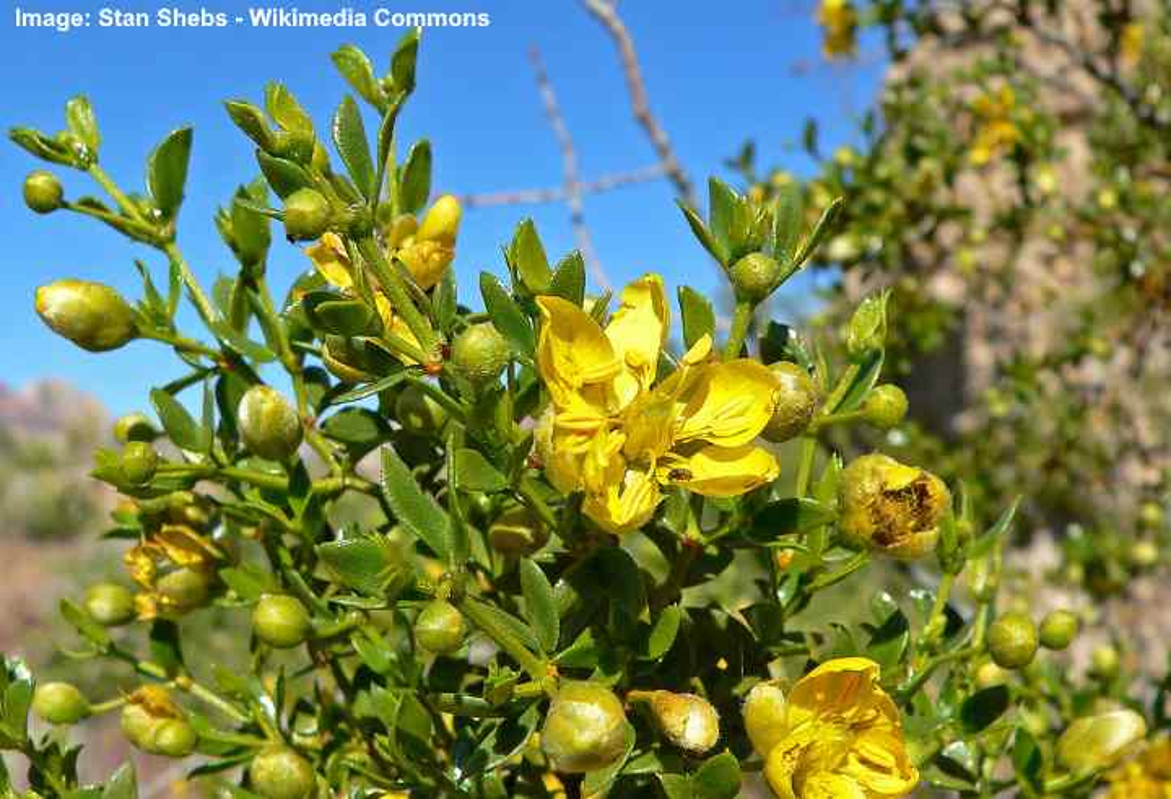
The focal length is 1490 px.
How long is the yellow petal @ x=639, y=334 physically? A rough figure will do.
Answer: Looks like 1 centimeter.
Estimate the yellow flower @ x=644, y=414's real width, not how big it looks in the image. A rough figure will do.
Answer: Just about 2 centimeters.
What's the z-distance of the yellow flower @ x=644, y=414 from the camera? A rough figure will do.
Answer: Roughly 12 centimeters from the viewpoint.
